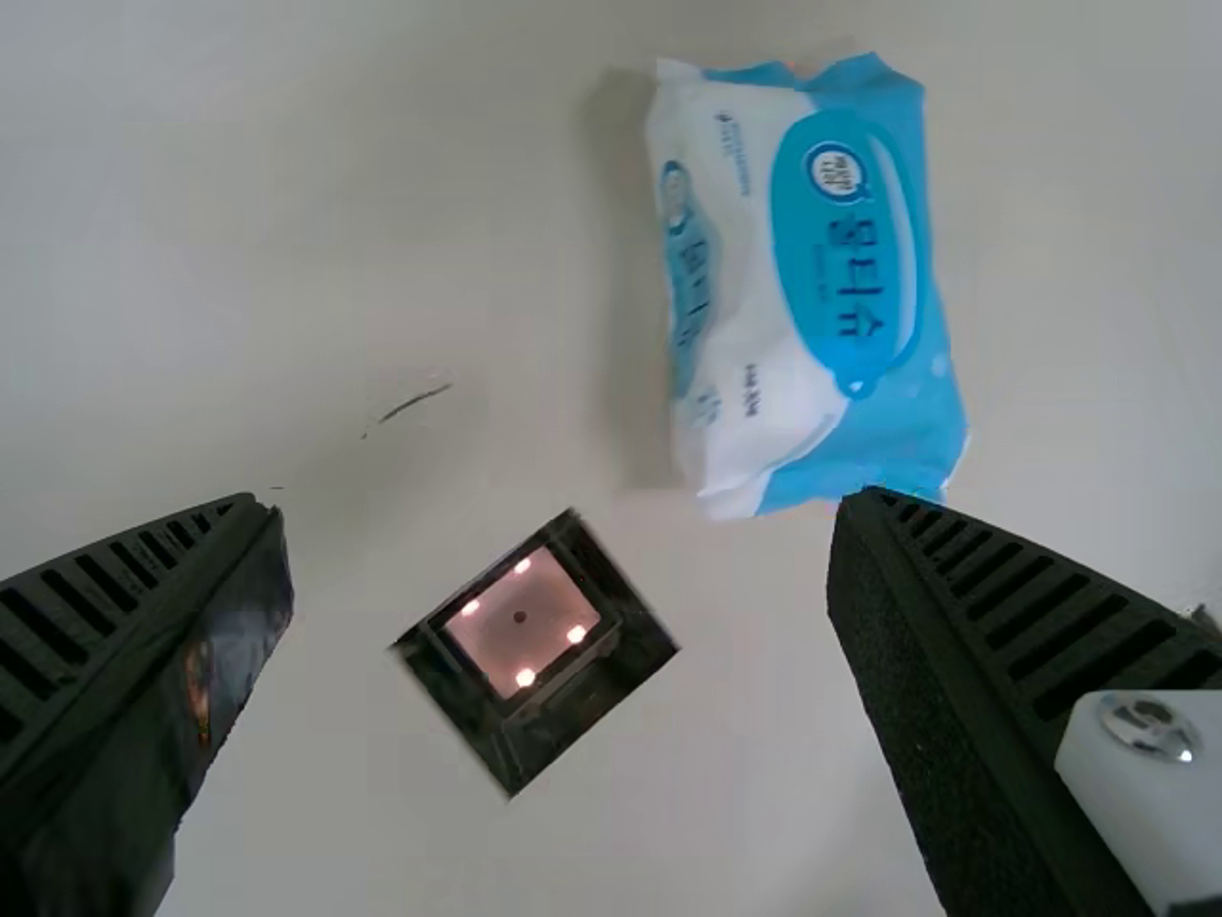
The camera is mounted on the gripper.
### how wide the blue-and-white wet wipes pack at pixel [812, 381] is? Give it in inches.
Around 2.9 inches.

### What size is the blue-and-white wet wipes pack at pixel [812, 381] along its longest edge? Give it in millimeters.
Around 134 millimeters.

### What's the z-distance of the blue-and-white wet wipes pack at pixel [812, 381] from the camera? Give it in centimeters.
Around 19.6 centimeters.

